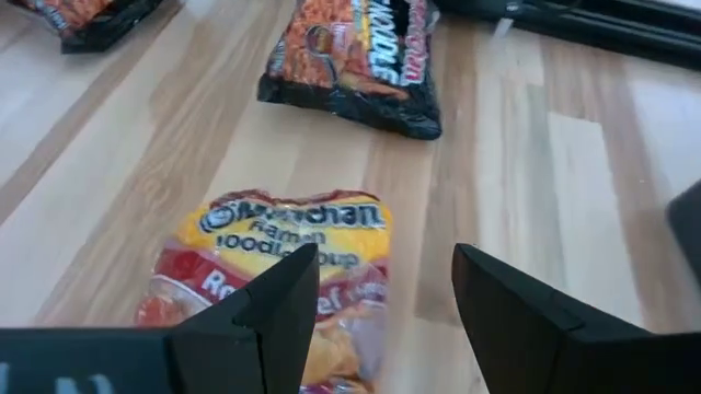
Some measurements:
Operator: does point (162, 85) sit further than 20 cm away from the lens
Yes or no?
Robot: Yes.
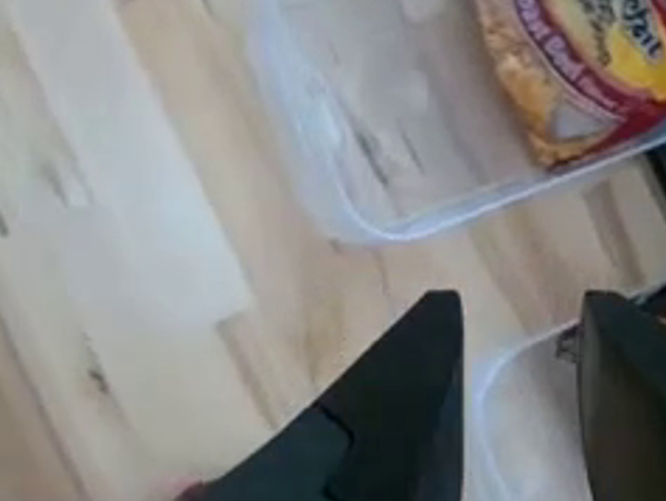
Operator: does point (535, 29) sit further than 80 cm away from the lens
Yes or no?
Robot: No.
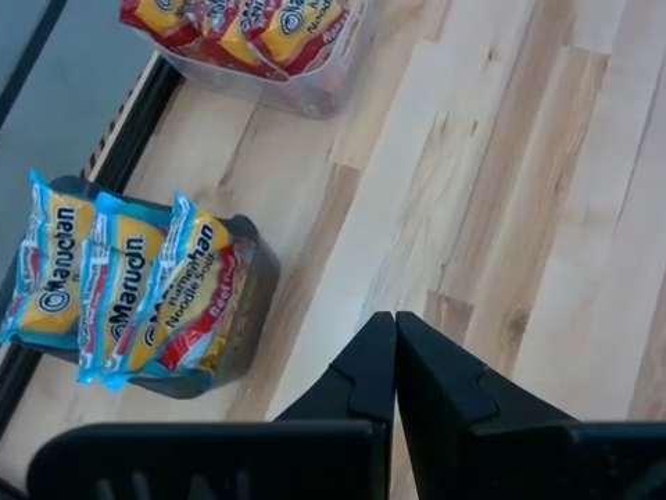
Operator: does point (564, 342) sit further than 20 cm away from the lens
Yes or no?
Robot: Yes.
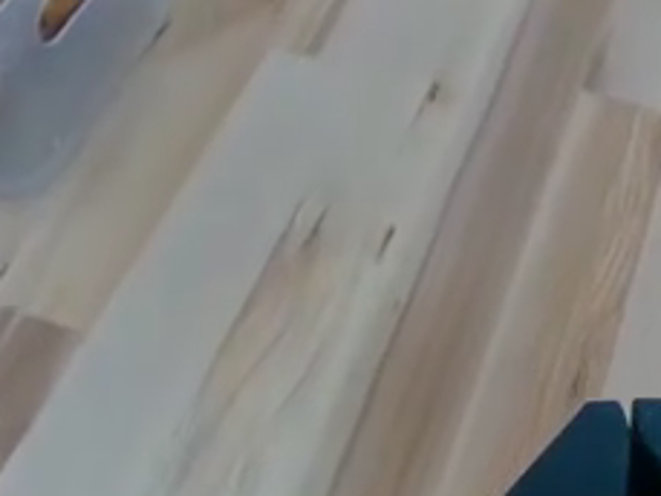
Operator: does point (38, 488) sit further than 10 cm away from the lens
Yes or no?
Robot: Yes.
